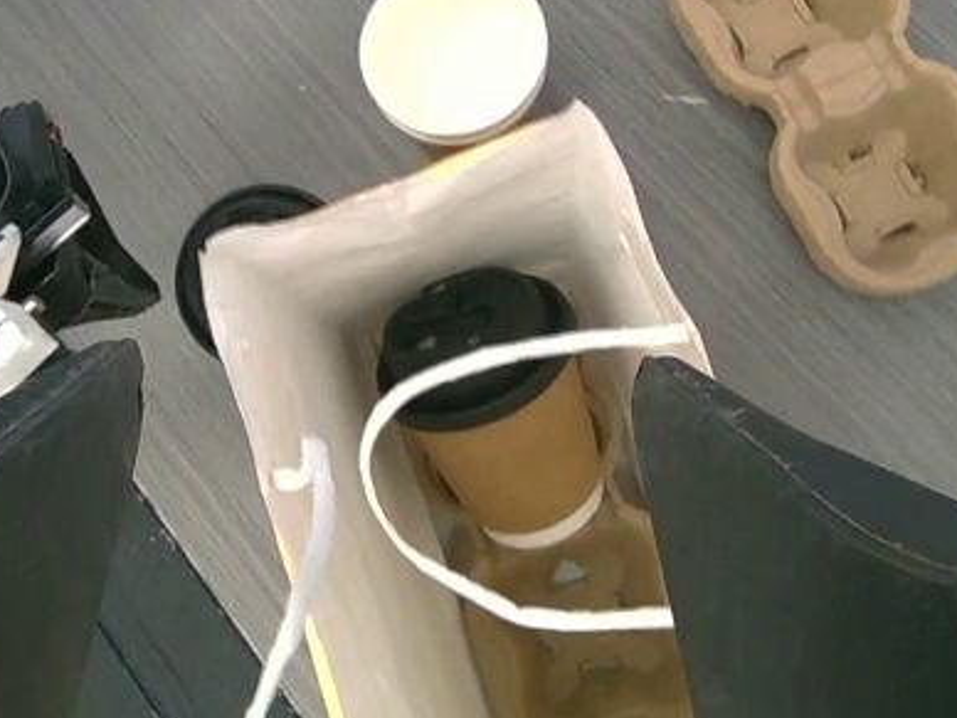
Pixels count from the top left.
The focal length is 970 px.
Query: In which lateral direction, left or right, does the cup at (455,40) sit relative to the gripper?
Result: Easy: right.
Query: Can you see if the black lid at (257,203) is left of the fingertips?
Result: Yes
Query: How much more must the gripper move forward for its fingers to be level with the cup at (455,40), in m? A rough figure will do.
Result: 0.29 m more.
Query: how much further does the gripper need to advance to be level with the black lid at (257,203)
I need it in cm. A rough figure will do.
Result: Still 23 cm.
